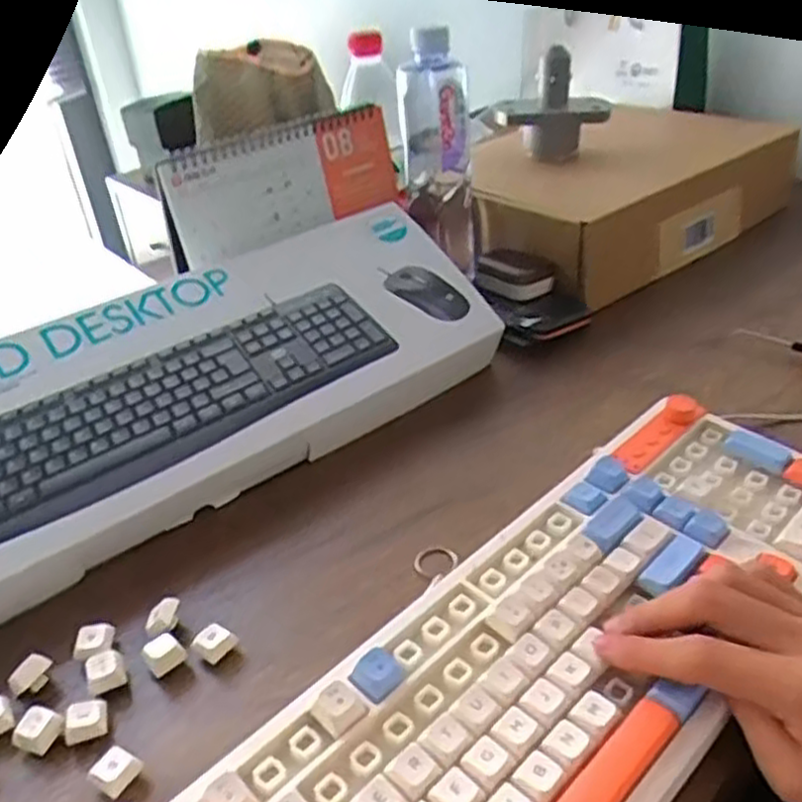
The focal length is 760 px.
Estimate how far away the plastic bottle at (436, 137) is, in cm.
66.9
